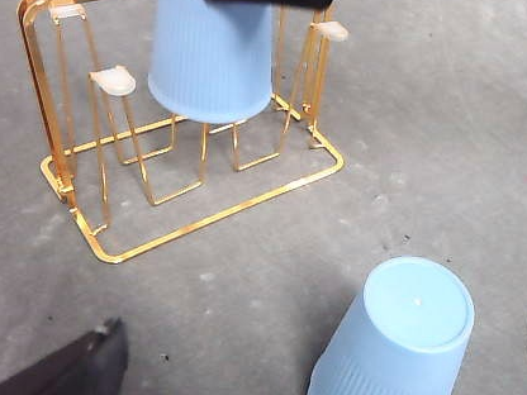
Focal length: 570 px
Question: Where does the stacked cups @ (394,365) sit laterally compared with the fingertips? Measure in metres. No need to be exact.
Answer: 0.03 m to the right.

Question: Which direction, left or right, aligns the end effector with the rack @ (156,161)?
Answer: Left.

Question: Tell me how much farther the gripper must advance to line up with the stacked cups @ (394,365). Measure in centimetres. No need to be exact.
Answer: 13 cm.

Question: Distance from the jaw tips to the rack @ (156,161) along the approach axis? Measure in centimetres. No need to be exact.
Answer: 37 cm.

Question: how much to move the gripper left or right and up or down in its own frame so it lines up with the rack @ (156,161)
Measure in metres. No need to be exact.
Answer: 0.15 m to the left / 0.08 m down.

